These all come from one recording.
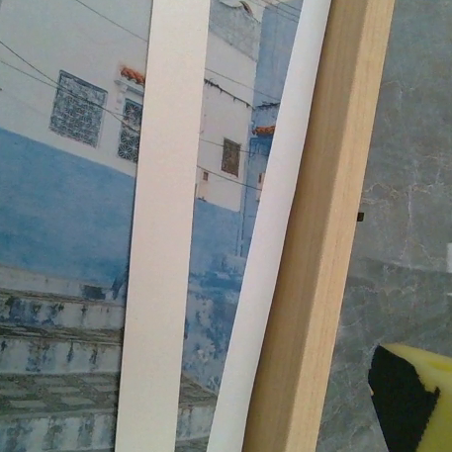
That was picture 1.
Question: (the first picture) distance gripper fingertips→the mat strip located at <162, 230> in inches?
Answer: Around 2.4 inches

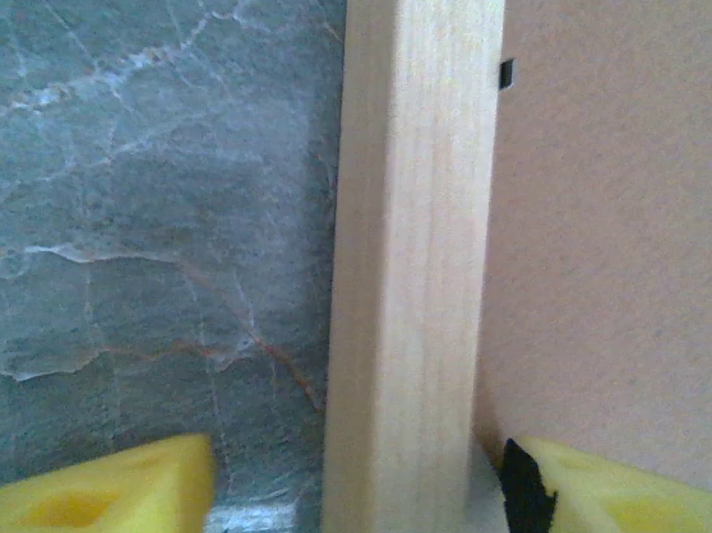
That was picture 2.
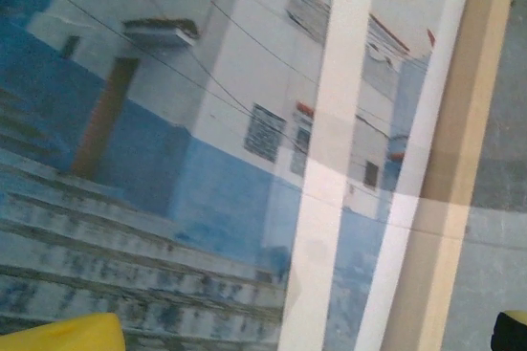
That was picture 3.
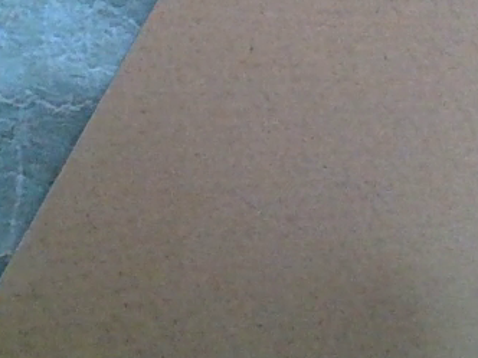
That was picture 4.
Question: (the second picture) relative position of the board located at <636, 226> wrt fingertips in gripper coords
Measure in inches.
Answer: Right: 2.7 inches, up: 1.2 inches and forward: 1.9 inches

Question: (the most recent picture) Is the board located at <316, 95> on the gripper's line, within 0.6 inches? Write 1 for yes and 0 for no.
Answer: 0

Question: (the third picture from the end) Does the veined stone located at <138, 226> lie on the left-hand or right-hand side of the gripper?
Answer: Left

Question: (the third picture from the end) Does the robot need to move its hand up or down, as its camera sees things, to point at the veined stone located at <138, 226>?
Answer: Up

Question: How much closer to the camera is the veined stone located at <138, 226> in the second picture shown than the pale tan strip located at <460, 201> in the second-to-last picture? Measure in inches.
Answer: 4.6 inches

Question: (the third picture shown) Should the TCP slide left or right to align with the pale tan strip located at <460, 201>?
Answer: Right

